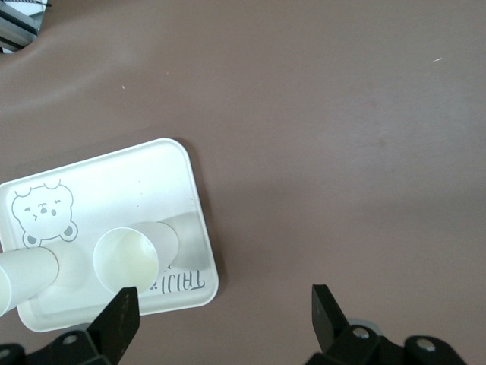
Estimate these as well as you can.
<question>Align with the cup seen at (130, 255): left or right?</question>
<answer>Left.</answer>
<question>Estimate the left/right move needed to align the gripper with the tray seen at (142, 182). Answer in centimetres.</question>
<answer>12.4 centimetres left.</answer>
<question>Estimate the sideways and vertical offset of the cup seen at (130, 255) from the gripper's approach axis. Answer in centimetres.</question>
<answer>14.1 centimetres left; 6.3 centimetres down.</answer>
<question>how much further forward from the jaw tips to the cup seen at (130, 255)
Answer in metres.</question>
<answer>Approximately 0.227 metres.</answer>
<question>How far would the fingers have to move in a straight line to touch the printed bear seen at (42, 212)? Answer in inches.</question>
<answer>Approximately 15.0 inches.</answer>
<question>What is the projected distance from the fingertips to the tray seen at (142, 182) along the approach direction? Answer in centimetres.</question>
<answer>Approximately 23.4 centimetres.</answer>
